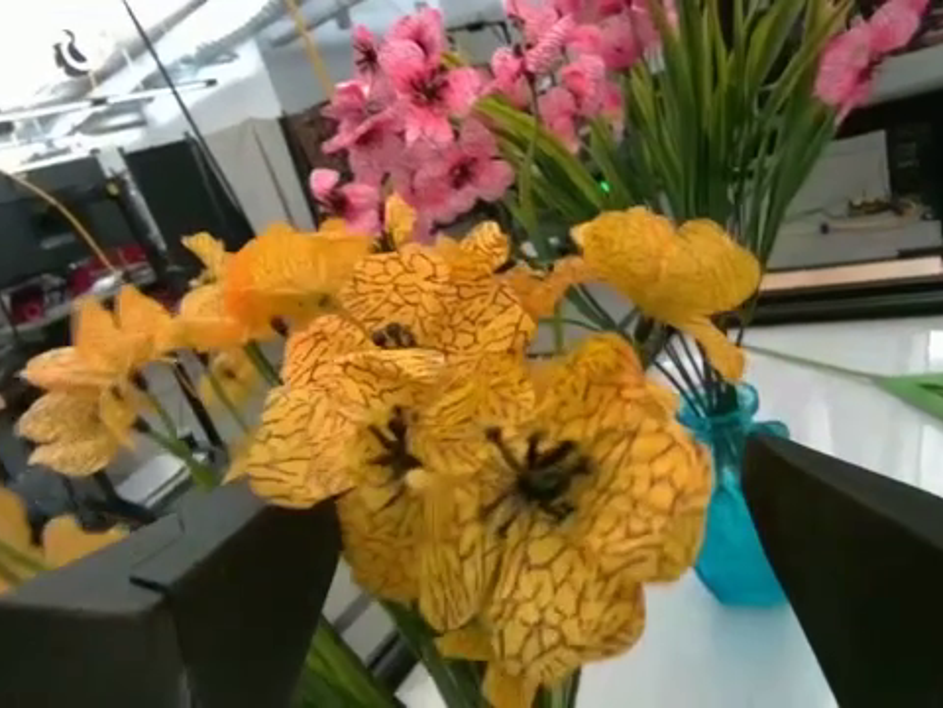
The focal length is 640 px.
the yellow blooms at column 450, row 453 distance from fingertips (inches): 1
